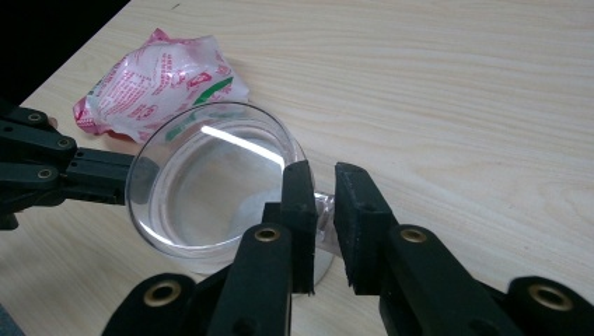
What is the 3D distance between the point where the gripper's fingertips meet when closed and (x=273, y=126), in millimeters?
40

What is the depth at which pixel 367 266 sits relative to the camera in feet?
0.25

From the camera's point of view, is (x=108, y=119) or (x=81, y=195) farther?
(x=108, y=119)

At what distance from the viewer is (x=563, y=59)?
0.770 feet

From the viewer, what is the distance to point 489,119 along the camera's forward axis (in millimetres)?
225

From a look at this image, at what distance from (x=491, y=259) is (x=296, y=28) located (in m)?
0.29

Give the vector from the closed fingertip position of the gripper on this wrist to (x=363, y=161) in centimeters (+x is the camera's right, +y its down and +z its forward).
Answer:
(4.3, -1.1, 12.2)

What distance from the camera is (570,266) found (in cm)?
16.9

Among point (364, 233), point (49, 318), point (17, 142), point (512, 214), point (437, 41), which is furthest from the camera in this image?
point (437, 41)

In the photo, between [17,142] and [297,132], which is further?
[297,132]

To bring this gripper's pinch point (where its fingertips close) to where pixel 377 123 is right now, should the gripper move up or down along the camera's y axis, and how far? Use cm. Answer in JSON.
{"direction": "up", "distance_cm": 4.2}

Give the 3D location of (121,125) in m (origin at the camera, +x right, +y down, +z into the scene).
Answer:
(-0.156, -0.038, 0.269)

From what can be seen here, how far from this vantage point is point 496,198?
0.645ft

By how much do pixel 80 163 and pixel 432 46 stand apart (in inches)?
11.14

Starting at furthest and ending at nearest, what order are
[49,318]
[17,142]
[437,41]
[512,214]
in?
[437,41] > [49,318] > [512,214] > [17,142]

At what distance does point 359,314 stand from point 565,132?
0.19 metres

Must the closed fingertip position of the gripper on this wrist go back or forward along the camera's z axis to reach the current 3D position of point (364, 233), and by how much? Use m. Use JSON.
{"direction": "back", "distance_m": 0.037}

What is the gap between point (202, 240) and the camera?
0.428 ft

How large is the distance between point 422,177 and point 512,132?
0.07m

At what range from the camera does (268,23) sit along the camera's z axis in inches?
14.08

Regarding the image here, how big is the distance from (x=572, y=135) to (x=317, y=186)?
0.580ft

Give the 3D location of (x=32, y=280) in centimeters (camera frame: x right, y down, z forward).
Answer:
(-22.4, 9.6, 25.7)

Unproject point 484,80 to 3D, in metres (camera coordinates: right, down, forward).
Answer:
(0.151, -0.070, 0.243)

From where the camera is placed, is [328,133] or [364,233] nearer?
[364,233]

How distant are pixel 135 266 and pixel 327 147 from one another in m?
0.18

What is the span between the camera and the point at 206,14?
40.3cm

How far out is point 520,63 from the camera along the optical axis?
243 mm
